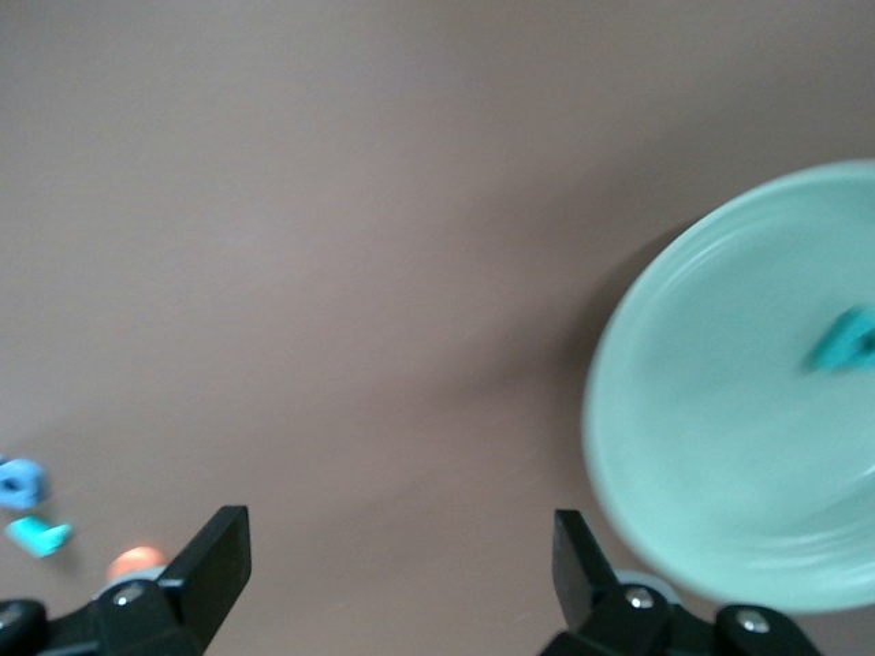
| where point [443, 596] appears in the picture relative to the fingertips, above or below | Below |
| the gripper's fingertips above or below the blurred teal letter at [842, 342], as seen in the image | Below |
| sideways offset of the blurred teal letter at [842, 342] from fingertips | Right: 19.0 centimeters |
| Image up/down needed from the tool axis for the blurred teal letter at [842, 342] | Up |
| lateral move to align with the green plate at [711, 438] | Right: 14.2 centimeters |
